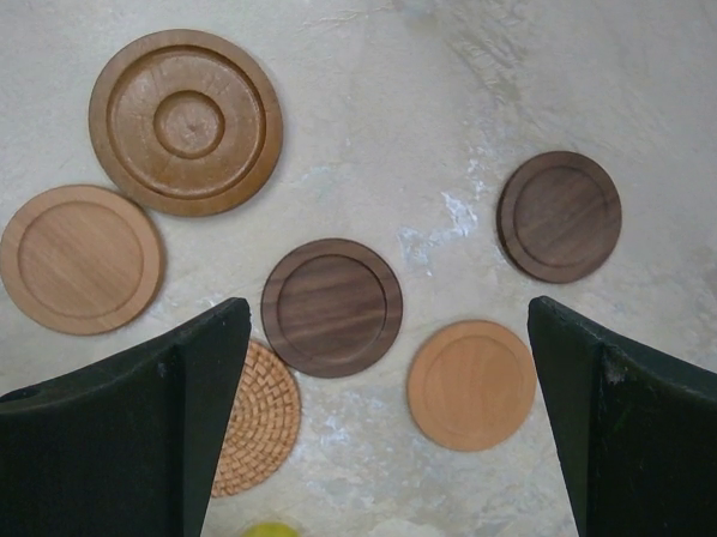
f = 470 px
After a 10 in push forward along its pointing axis, is the end effector still shy of the ringed brown coaster @ <185, 118>? (Y/N) -> N
Where does the ringed brown coaster @ <185, 118> sit laterally compared with the fingertips? -> 4.8 in left
